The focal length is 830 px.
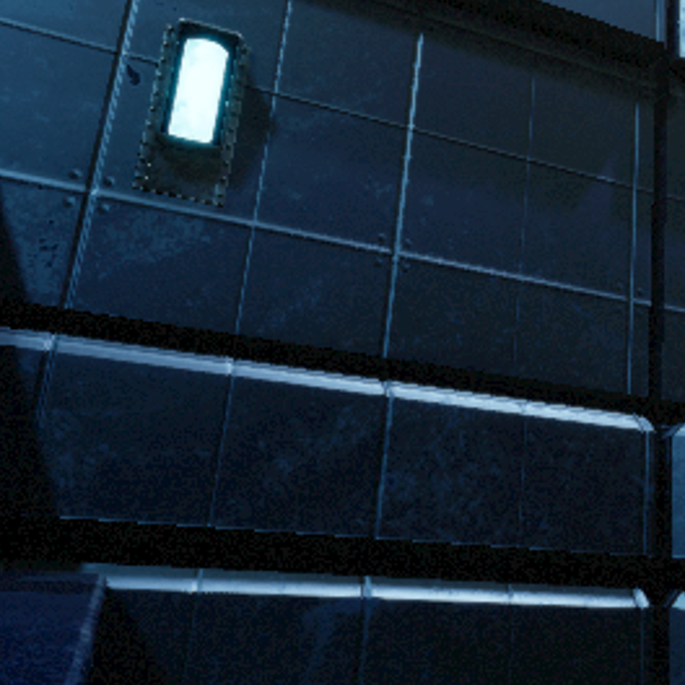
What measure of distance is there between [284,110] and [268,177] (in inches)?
15.7

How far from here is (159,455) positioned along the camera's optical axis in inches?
153

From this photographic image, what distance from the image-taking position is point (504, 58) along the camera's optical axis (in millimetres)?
4916

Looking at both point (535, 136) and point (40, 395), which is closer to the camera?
point (40, 395)

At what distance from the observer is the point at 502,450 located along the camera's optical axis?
425cm

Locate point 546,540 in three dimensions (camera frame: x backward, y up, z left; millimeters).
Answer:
(-4219, -1022, -1062)

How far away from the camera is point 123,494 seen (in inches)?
151

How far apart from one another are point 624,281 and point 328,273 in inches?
71.6

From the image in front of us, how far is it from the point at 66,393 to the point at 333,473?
120 centimetres

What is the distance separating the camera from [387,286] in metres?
4.49

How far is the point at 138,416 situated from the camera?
3905 mm

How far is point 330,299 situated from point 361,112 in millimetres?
1089

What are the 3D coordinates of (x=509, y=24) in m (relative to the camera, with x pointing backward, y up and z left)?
(-4.95, 1.97, -1.04)

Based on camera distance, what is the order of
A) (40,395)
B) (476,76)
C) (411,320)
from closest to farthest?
(40,395) < (411,320) < (476,76)

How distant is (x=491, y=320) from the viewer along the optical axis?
4.59 meters

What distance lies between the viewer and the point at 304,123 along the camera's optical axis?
454cm

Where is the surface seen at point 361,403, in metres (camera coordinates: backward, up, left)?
(-4.13, -0.29, -0.12)

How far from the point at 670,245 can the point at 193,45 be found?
3003 millimetres

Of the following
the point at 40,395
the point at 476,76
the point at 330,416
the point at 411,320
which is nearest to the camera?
the point at 40,395

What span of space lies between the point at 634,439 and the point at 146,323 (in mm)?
2611

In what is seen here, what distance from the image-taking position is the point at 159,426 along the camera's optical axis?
3914 mm

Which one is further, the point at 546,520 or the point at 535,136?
the point at 535,136

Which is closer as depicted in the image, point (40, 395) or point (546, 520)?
point (40, 395)
